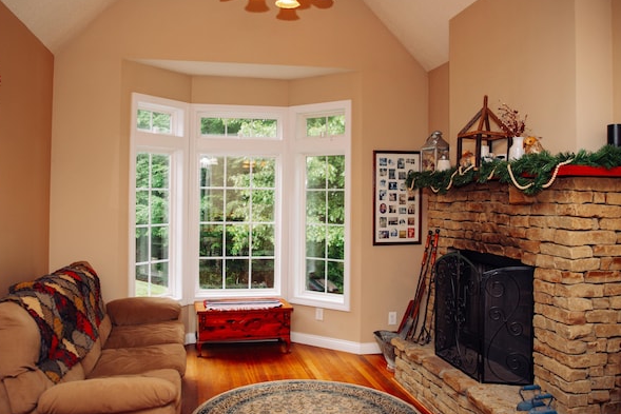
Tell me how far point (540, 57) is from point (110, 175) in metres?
3.53

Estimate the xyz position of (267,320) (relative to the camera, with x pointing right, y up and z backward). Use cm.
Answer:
(-41, -108, -497)

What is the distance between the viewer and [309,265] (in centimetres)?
549

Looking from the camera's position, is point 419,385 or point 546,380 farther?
point 419,385

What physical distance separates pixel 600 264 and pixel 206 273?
3.72 meters

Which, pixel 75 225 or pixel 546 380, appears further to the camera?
pixel 75 225

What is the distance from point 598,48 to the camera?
2957 mm

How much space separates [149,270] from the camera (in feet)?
16.6

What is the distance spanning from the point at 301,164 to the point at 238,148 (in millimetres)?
668

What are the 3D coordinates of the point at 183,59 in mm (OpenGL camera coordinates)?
(-1149, 1339, -4761)

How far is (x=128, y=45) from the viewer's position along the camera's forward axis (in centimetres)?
466

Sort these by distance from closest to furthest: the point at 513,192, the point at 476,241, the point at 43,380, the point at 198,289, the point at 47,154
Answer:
the point at 43,380, the point at 513,192, the point at 476,241, the point at 47,154, the point at 198,289

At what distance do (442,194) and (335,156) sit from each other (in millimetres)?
1578

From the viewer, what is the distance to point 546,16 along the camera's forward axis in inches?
125

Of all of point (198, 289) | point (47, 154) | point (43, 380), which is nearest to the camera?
point (43, 380)

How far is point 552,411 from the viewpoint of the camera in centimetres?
277

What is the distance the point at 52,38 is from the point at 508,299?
393cm

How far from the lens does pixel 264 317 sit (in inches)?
195

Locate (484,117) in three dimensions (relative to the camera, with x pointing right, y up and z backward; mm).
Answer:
(1171, 603, -3552)

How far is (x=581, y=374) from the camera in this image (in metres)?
2.81

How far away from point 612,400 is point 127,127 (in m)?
4.17

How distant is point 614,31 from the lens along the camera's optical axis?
297 centimetres

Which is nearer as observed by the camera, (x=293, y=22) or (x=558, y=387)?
(x=558, y=387)
